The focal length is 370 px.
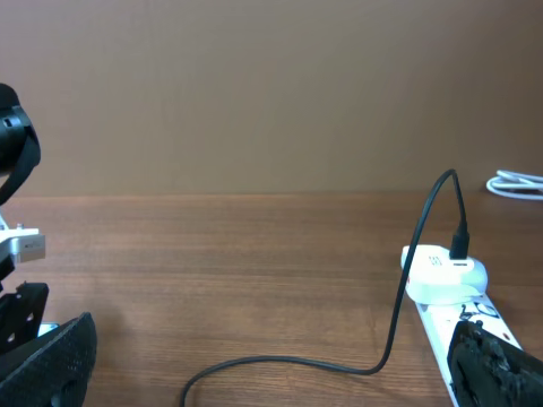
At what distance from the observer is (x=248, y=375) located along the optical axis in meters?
0.304

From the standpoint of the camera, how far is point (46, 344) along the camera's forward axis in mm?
75

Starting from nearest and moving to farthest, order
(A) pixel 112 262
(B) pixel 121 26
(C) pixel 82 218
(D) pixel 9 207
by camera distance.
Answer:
(A) pixel 112 262, (B) pixel 121 26, (C) pixel 82 218, (D) pixel 9 207

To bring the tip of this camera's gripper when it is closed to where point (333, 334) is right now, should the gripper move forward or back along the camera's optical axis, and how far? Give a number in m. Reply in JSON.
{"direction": "forward", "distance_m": 0.246}

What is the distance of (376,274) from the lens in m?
0.421

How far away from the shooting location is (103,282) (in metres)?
0.432

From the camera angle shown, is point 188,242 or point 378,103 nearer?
point 188,242

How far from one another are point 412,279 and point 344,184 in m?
0.316

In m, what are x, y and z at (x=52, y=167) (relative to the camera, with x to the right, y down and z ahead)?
(-0.392, -0.064, 0.656)

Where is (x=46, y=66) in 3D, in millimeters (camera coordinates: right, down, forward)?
(-355, -217, 576)

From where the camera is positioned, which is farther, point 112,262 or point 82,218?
point 82,218

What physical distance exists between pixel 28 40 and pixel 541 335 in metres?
0.757

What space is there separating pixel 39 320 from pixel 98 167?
16.19 inches

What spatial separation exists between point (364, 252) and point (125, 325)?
287 mm

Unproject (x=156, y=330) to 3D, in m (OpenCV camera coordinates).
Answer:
(-0.111, 0.124, 0.356)

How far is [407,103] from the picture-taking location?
0.571 metres

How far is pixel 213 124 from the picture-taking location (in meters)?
0.603

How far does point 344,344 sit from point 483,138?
0.445m

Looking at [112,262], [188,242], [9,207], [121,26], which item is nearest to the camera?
[112,262]

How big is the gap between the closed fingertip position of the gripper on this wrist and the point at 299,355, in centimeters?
24.8

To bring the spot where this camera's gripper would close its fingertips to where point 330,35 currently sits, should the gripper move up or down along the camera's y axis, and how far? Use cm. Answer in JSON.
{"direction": "up", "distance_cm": 28.0}

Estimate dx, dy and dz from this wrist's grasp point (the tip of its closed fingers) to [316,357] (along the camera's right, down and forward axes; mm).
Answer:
(39, 99, 223)

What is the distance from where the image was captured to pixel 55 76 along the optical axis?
22.94 inches

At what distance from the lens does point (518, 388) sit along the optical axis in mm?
69

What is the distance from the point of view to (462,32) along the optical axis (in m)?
0.521

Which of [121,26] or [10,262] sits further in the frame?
[121,26]

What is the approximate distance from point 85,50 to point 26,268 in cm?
33.4
